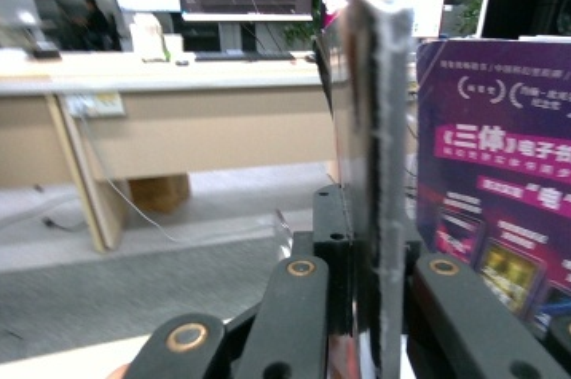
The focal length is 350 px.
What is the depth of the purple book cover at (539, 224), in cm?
20.2
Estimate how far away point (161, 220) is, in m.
1.72
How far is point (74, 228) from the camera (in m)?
1.60
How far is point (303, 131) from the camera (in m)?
1.50
